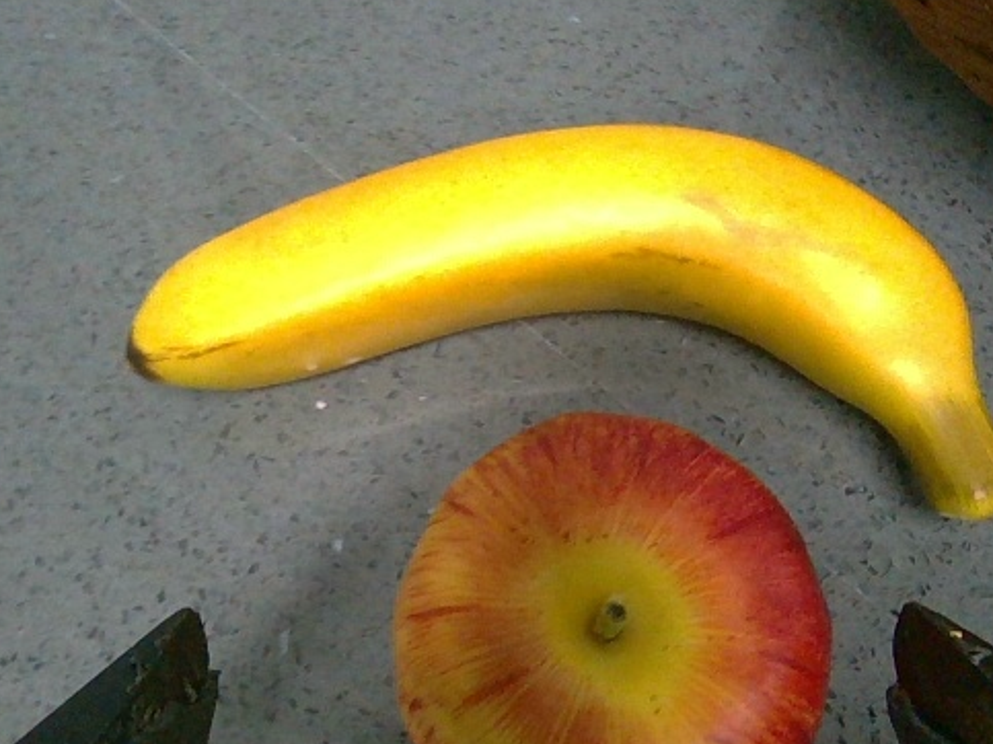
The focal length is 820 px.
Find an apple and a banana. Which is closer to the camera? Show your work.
Apple: at (613, 619), depth ≈ 11.0 cm
Banana: at (718, 229), depth ≈ 16.8 cm
Depths: 11.0 < 16.8
Closer to the camera: apple
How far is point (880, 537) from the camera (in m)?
0.175
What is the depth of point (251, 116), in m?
0.251
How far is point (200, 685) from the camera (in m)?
0.092
